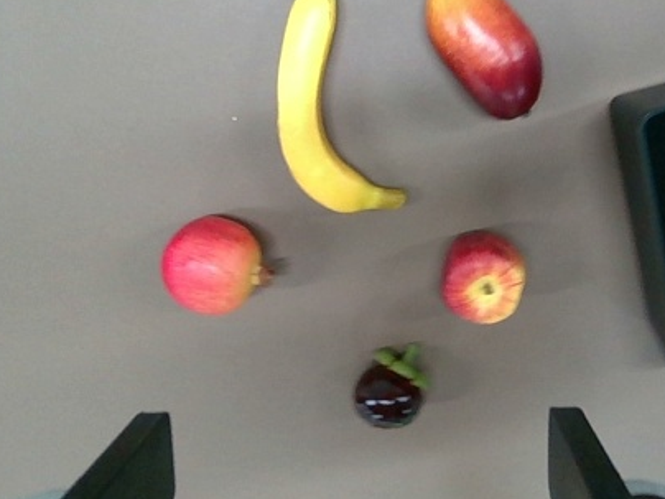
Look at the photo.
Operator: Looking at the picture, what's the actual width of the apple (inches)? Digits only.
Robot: 2.6
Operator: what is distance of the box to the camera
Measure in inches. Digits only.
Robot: 17.7
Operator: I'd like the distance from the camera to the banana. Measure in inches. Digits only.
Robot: 19.1
